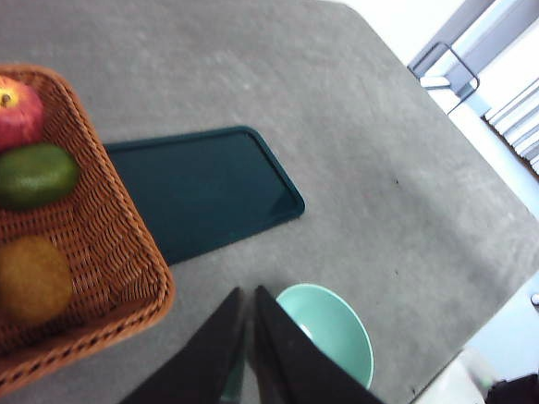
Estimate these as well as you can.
Prompt: Which side of the image would the wicker basket at 124,244 move toward on its way to the yellowish fruit, the left or the right?
Response: left

Prompt: Which way, up or down in the image, would the dark green tray at 202,189 have to slide to end up at the yellowish fruit?
Response: down

Prompt: Determine whether the dark green tray at 202,189 must be displaced right or left in the image frame to align with the gripper.
Response: right

